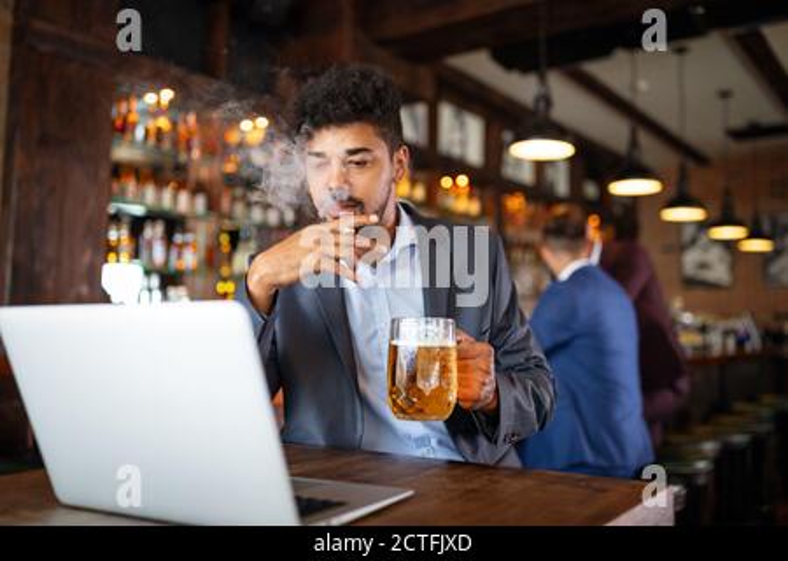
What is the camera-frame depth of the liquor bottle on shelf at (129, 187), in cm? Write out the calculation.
Edges: (127, 170), (132, 201)
Physical size parallel to the image plane ≈ 17.3 cm
Size in pixels = √((132 − 127)² + (201 − 170)²) = 31 px
Focal length ≈ 730 px
Distance = focal length × physical size / size in pixels = 730 × 17.3 / 31 = 407.4 cm
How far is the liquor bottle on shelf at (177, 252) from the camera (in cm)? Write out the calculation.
Edges: (176, 230), (175, 270)
Physical size parallel to the image plane ≈ 24.5 cm
Size in pixels = √((176 − 175)² + (270 − 230)²) = 40 px
Distance = focal length × physical size / size in pixels = 730 × 24.5 / 40 = 447.1 cm
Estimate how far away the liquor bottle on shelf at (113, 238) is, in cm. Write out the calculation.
Edges: (113, 220), (112, 262)
Physical size parallel to the image plane ≈ 24.5 cm
Size in pixels = √((113 − 112)² + (262 − 220)²) = 42 px
Distance = focal length × physical size / size in pixels = 730 × 24.5 / 42 = 425.8 cm
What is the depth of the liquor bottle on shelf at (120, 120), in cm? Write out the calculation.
Edges: (120, 99), (119, 135)
Physical size parallel to the image plane ≈ 19.7 cm
Size in pixels = √((120 − 119)² + (135 − 99)²) = 36 px
Distance = focal length × physical size / size in pixels = 730 × 19.7 / 36 = 399.5 cm
